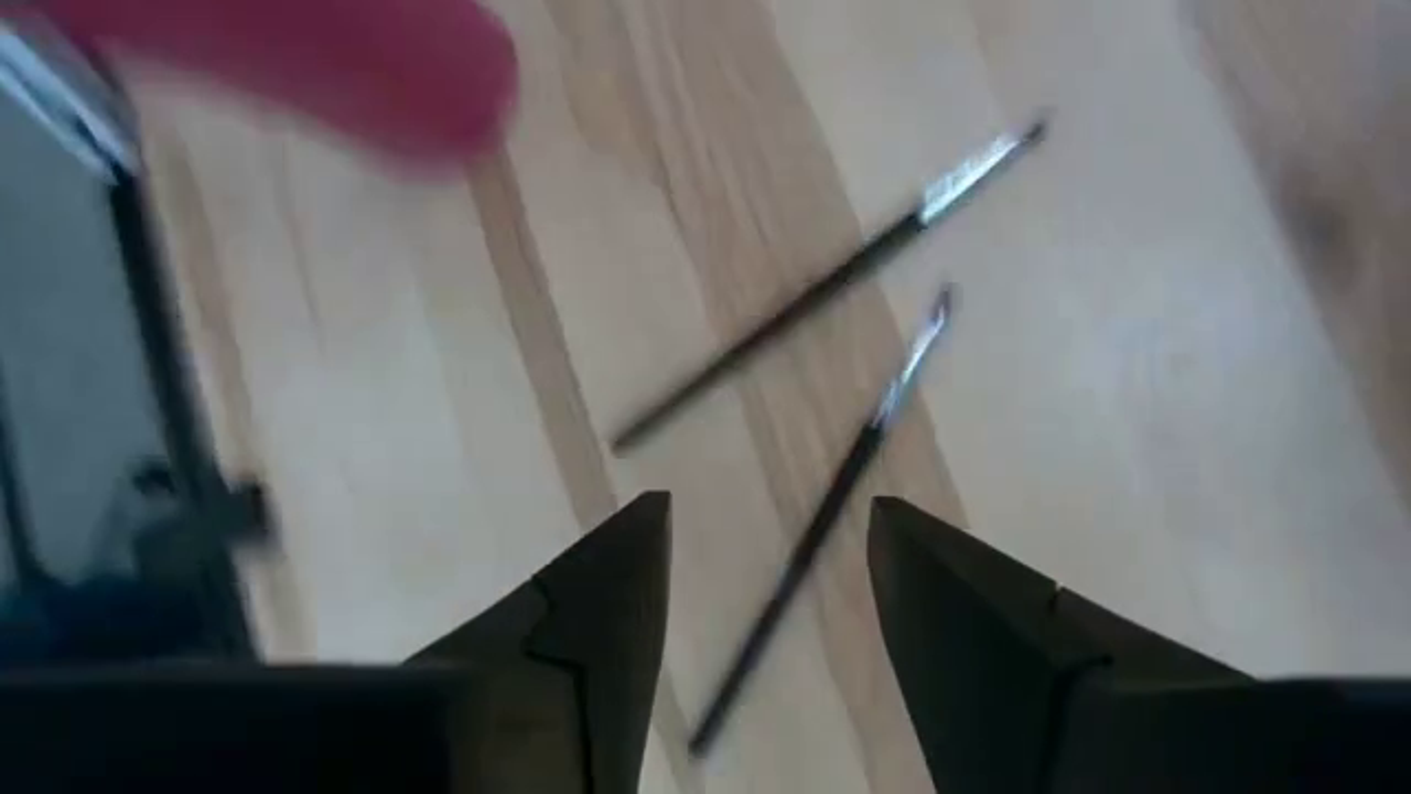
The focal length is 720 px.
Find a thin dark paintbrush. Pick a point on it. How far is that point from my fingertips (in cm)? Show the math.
Where the fingertips would meet: at (778, 522), depth ~ 10.9 cm
Thin dark paintbrush: at (874, 431), depth ~ 18.4 cm
Ahead = object depth - fingertip depth = 18.4 - 10.9 = 7.5 cm
Right of the fingertips ~ 3.2 cm
Down from the fingertips ~ -1.1 cm
Distance = sqrt(ahead**2 + right**2 + down**2) = sqrt(7.5**2 + 3.2**2 + (-1.1)**2) = 8.2 cm
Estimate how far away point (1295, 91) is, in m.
0.160
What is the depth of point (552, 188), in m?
0.212
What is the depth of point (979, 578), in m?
0.076
